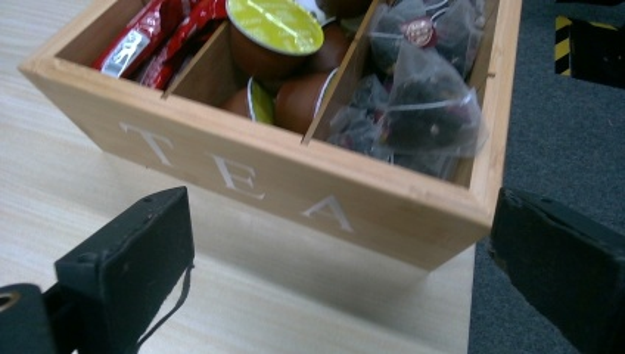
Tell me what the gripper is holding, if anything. Nothing; it appears empty.
What distance is the spot at pixel [622, 221] from the camera at (centimetres)? Digits only. 86.7
Depth-wise, which is further back, the spot at pixel [210, 273] or the spot at pixel [504, 180]? spot at pixel [504, 180]
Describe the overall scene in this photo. An open wooden box with compartments sits on a light wood-grain surface, holding red packets, brown capsules with yellow-green lids, and translucent bags with dark contents. The letters TEA are on the side of the box, and dark gripper fingers appear at the left and right edges. A dark carpeted floor is visible on the right, with a bit of yellow and black striping near the top.
Which has the larger depth value, the capsules @ [276, 34] or the spot at pixel [519, 40]? spot at pixel [519, 40]
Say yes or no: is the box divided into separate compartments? Yes, thin wooden dividers split it into compartments.
